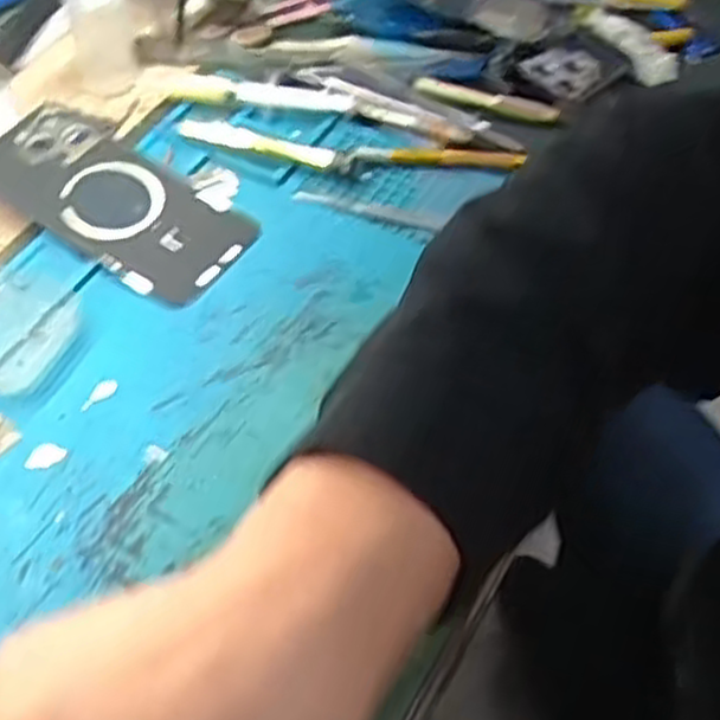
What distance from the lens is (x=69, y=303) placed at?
1.503ft

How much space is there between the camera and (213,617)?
0.213 m

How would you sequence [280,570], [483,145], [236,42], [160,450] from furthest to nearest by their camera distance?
[236,42]
[483,145]
[160,450]
[280,570]

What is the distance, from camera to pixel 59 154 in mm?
515

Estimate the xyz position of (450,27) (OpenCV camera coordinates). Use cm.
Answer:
(5.5, -20.4, 59.2)

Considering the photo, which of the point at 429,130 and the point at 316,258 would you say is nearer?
the point at 316,258

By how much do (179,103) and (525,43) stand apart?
0.212 metres

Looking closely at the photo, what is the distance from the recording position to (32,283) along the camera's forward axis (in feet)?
1.533

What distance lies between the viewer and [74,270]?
1.550ft

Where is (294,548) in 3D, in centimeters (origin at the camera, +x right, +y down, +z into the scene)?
(-1.6, 4.7, 22.7)

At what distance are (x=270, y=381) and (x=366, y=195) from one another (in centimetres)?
13.8

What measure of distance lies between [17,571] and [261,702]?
217 mm

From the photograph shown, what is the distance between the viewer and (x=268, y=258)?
1.587ft

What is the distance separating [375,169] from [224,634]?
1.214ft

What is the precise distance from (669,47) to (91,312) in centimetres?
39.1

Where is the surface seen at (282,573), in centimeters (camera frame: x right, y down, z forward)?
(-1.9, 5.2, 22.2)

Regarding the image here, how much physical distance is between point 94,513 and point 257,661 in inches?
8.50

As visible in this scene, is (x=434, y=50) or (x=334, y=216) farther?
(x=434, y=50)

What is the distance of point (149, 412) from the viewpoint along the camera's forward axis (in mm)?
430

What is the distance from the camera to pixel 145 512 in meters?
0.399

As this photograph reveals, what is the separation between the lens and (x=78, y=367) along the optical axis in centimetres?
44.1

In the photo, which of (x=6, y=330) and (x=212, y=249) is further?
(x=212, y=249)

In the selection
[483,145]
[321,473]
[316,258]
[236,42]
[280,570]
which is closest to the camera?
[280,570]
